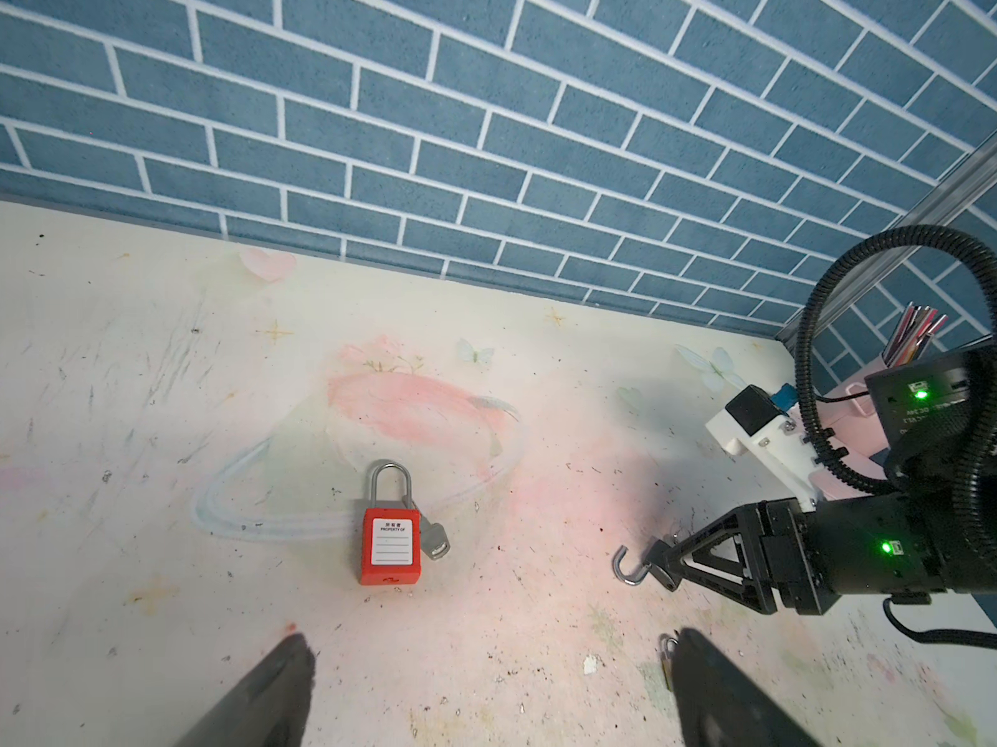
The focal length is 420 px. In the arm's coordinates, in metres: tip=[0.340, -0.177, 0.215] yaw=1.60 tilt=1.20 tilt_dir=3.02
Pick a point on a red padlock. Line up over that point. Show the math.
Red padlock: pixel (389, 525)
Spot straight below the gripper: (356, 740)
Offset right in the picture ≈ -0.001 m
Offset up in the picture ≈ 0.112 m
Picture right, in the arm's axes = (cos(yaw), sin(yaw)) = (cos(1.60), sin(1.60)) = (-0.029, 1.000)
Picture up, in the arm's axes = (-sin(yaw), cos(yaw)) = (-1.000, -0.029)
Move = offset right · picture right + offset up · picture up = -0.001 · (-0.029, 1.000) + 0.112 · (-1.000, -0.029) = (-0.112, -0.004) m
Target = tip + move = (0.340, -0.177) + (-0.112, -0.004) = (0.228, -0.181) m
Distance to move = √((-0.112)² + (-0.004)²) = 0.112 m
Lined up to begin with (within 0.02 m)? 0.112 ≥ 0.02, so no
